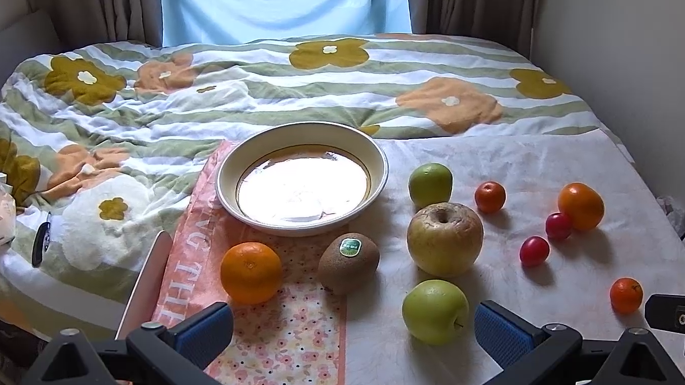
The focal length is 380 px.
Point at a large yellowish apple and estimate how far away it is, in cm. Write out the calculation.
Location: (443, 236)
Endpoints: (407, 240), (482, 240)
Apparent size = 482 - 407 = 75 px
Physical size: about 7.0 cm
Distance = focal length * physical size / apparent size = 380 * 7.0 / 75 = 35.5 cm
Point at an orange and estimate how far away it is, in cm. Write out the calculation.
Location: (249, 266)
Endpoints: (220, 273), (282, 273)
Apparent size = 282 - 220 = 62 px
Physical size: about 5.7 cm
Distance = focal length * physical size / apparent size = 380 * 5.7 / 62 = 34.9 cm
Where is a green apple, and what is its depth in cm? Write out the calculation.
Location: (435, 307)
Endpoints: (411, 335), (459, 287)
Apparent size = sqrt((459 - 411)^2 + (335 - 287)^2) = 68 px
Physical size: about 5.4 cm
Distance = focal length * physical size / apparent size = 380 * 5.4 / 68 = 30.2 cm
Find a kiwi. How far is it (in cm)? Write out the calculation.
Location: (348, 264)
Endpoints: (330, 289), (367, 237)
Apparent size = sqrt((367 - 330)^2 + (289 - 237)^2) = 64 px
Physical size: about 5.9 cm
Distance = focal length * physical size / apparent size = 380 * 5.9 / 64 = 35.0 cm
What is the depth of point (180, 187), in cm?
75.0
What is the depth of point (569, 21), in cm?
112.1
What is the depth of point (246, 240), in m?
0.399
